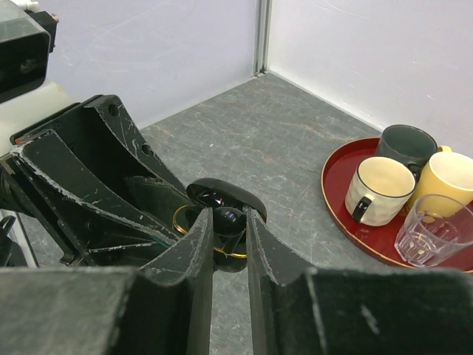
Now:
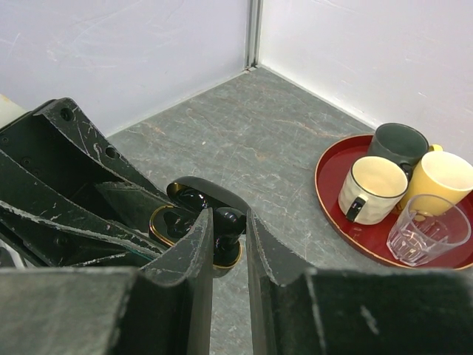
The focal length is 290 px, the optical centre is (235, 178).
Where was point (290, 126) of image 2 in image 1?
[298, 129]
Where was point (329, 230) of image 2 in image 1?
[336, 231]
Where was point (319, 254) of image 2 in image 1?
[325, 255]
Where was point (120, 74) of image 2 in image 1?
[132, 78]
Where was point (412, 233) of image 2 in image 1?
[420, 235]
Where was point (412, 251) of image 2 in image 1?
[420, 253]
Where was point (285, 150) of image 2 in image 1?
[292, 152]
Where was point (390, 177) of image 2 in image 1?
[397, 177]
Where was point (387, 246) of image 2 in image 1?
[395, 248]
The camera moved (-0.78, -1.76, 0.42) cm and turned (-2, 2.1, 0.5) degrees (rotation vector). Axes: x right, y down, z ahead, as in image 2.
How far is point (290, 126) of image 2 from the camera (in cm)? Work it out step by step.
Same point in image 1: (298, 129)
Lens distortion: small
Without the rotation = (298, 129) rotated by (2, -2.1, -0.5) degrees = (287, 118)
Parallax in y = 118 − 126 = -8 px, too small to triangulate
Depth ≈ 66.4 cm
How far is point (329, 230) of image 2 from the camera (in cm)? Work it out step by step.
Same point in image 1: (336, 231)
Lens distortion: small
Without the rotation = (336, 231) rotated by (2, -2.1, -0.5) degrees = (324, 219)
Parallax in y = 219 − 230 = -11 px
Pixels from centre = 219 − 178 = 41 px
Depth = (focal length × move down − pixels from centre × move ahead) ÷ parallax = (290 × (-1.76) − 41 × 0.42) ÷ (-11) = (-510.4 − 17.22) ÷ (-11) = -527.62 ÷ (-11) = 48.0 cm
